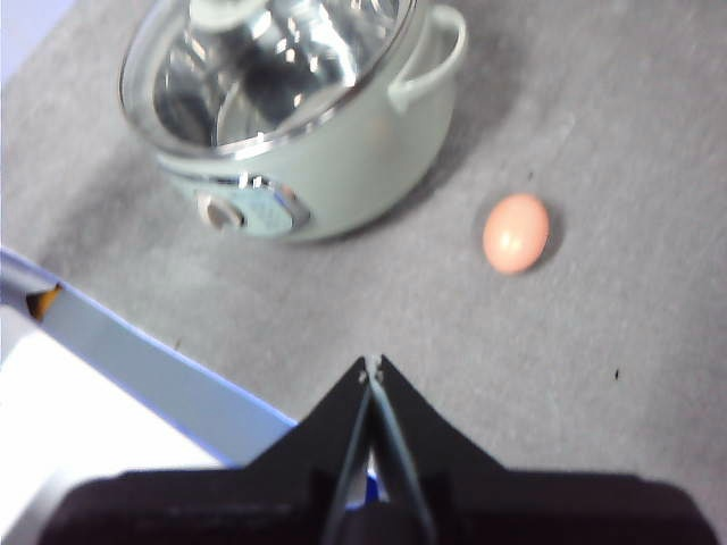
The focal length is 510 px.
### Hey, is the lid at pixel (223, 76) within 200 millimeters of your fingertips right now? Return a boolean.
False

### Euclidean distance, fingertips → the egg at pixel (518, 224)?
Distance is 248 millimeters.

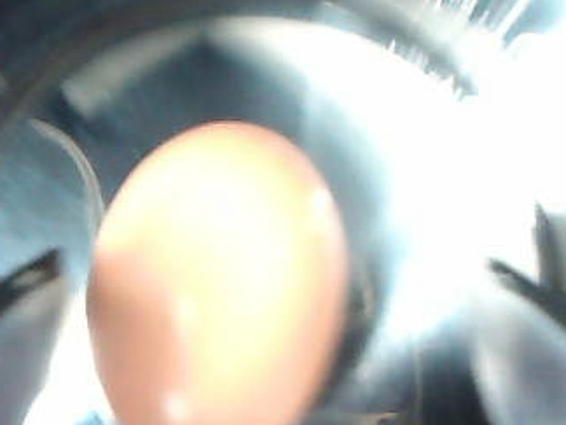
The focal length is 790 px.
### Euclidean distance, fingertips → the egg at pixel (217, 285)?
Distance is 13 millimeters.

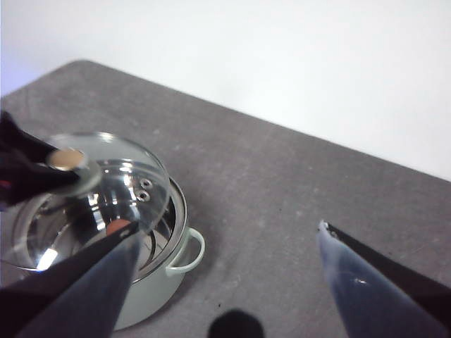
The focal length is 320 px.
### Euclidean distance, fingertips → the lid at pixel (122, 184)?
Distance is 420 millimeters.

